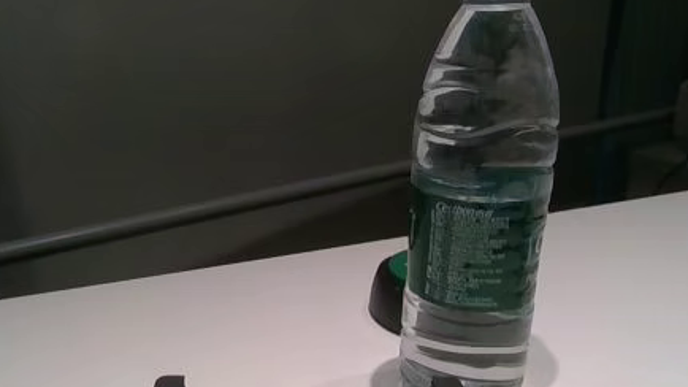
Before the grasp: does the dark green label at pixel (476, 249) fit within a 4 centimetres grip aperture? No
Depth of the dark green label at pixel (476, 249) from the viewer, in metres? About 0.276 metres
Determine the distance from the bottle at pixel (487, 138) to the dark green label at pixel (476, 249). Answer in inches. About 1.9 inches
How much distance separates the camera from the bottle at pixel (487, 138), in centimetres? About 26.5 centimetres
